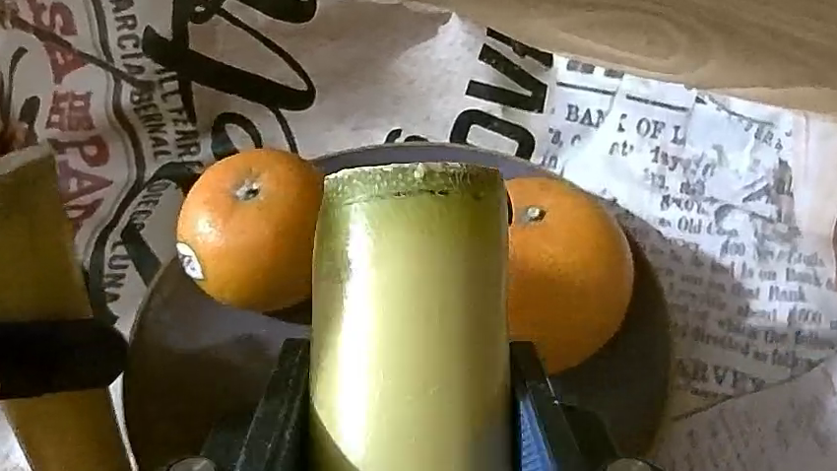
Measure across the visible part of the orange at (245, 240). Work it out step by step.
True size ≈ 5.9 cm
Opposite edges: (238, 307), (255, 148)
Apparent size = sqrt((255 - 238)^2 + (307 - 148)^2) = 160 px
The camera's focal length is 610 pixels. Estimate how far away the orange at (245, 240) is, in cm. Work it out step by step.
Distance from the camera = focal length * true size / apparent size = 610 * 5.9 / 160 = 22.5 cm
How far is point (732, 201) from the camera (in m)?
0.264
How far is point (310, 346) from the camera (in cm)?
11.7
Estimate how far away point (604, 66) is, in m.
0.290
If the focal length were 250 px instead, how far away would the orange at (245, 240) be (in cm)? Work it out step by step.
Distance from the camera = focal length * true size / apparent size = 250 * 5.9 / 160 = 9.2 cm
